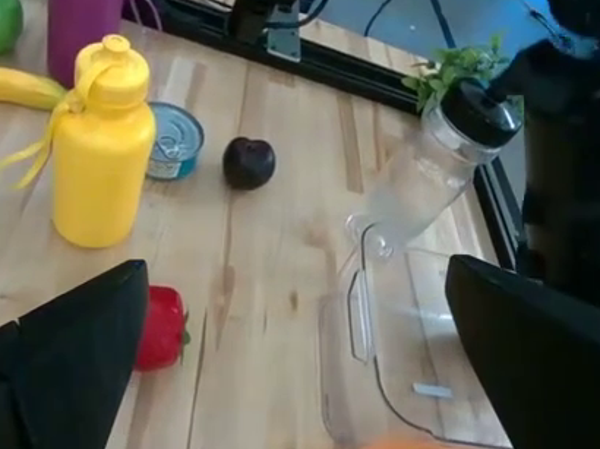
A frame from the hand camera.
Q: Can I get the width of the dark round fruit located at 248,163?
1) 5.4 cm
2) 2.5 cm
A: 1
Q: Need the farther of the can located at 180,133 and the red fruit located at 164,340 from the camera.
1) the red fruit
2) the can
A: 2
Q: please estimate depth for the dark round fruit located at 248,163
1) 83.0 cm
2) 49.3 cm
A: 2
